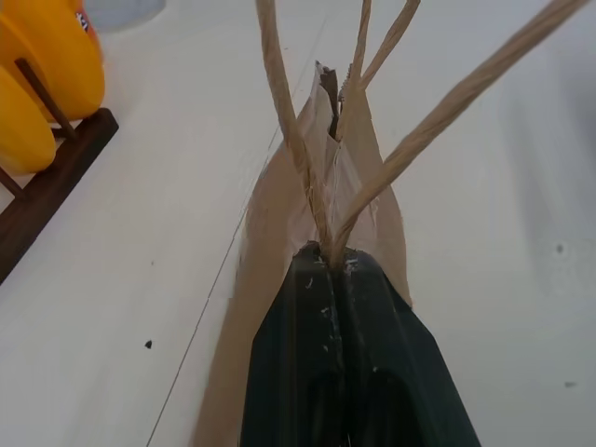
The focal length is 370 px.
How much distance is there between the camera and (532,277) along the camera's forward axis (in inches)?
9.31

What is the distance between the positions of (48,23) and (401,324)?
311 millimetres

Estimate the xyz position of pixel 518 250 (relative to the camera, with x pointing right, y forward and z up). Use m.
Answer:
(0.151, 0.249, -0.017)

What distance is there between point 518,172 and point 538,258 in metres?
0.078

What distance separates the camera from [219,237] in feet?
0.924

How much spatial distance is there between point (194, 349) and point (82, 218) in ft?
0.526

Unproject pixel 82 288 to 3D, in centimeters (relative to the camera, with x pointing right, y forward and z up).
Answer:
(-15.7, 26.7, -4.6)

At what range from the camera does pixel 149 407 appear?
21.5cm

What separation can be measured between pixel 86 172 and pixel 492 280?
1.134 feet

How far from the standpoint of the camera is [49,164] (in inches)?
11.52

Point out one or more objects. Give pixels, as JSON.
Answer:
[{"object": "handles", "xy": [281, 110]}]

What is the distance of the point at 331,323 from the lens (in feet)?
0.207

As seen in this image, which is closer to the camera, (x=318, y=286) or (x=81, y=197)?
(x=318, y=286)

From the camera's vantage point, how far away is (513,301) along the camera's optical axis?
22.9 centimetres

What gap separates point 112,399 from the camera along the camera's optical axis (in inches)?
8.63

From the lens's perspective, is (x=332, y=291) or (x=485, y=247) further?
(x=485, y=247)

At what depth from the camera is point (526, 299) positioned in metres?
0.229

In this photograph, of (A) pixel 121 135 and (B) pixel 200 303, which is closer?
(B) pixel 200 303
